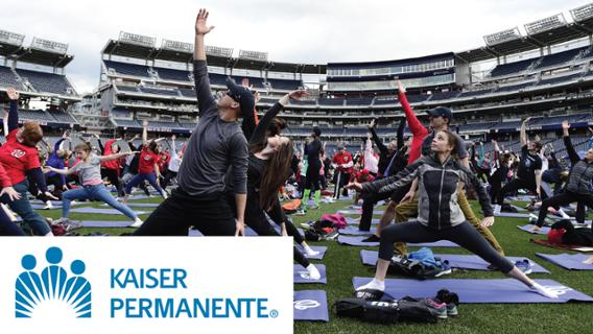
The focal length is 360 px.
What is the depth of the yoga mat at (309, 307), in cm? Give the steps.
Edges: (293, 305), (328, 305)
True size across the view ≈ 32.0 cm
Size in pixels = 328 - 293 = 35 px
Distance from the camera = focal length * true size / size in pixels = 360 * 32.0 / 35 = 329.1 cm
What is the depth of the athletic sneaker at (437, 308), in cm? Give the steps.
Edges: (426, 298), (446, 318)
True size across the view ≈ 25.1 cm
Size in pixels = sqrt((446 - 426)^2 + (318 - 298)^2) = 28 px
Distance from the camera = focal length * true size / size in pixels = 360 * 25.1 / 28 = 322.7 cm
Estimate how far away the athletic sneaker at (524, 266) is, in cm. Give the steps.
Edges: (515, 265), (532, 265)
True size across the view ≈ 22.1 cm
Size in pixels = 532 - 515 = 17 px
Distance from the camera = focal length * true size / size in pixels = 360 * 22.1 / 17 = 468.0 cm
